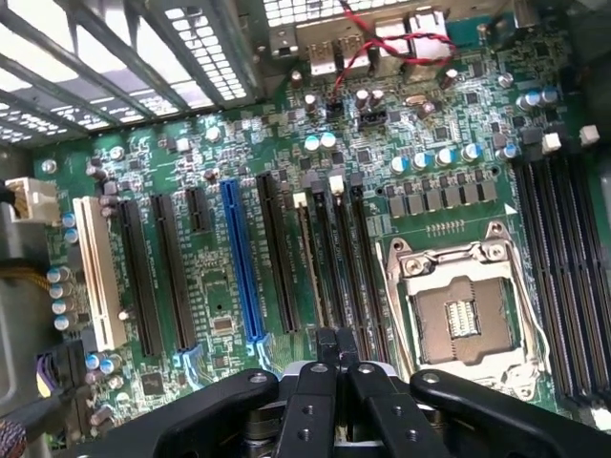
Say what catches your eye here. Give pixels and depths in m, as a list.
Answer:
- motherboard (382, 191): 0.214 m

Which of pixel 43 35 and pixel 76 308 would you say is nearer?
pixel 43 35

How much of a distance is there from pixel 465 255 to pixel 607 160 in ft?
0.307

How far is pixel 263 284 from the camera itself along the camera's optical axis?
0.216 m

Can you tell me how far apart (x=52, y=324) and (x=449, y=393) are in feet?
0.724

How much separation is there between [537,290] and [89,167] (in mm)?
261

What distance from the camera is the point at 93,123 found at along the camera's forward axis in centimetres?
20.6

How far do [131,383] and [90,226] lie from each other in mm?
94

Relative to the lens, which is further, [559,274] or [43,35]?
[559,274]

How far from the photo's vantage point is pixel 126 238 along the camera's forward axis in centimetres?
20.9

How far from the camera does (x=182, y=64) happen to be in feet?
0.518

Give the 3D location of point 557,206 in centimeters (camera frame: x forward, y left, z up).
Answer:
(21.0, -14.2, 1.5)

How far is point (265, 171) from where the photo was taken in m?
0.217

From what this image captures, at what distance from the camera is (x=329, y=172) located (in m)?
0.215

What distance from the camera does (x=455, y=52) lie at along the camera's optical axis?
21.3 centimetres

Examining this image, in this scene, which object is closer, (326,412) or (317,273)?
(326,412)

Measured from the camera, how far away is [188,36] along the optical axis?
13.9cm

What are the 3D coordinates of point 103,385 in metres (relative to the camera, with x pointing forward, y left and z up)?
(0.217, 0.118, -0.089)
